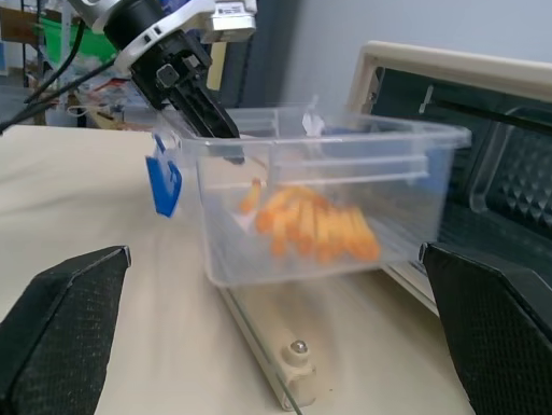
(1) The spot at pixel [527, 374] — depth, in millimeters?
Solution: 65 mm
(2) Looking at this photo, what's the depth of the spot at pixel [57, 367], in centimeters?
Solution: 6 cm
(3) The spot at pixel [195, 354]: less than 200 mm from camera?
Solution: no
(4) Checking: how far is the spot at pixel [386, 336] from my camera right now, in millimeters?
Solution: 306 mm
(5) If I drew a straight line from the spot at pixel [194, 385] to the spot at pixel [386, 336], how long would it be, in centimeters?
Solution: 14 cm
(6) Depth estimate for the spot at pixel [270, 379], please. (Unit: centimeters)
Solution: 25 cm
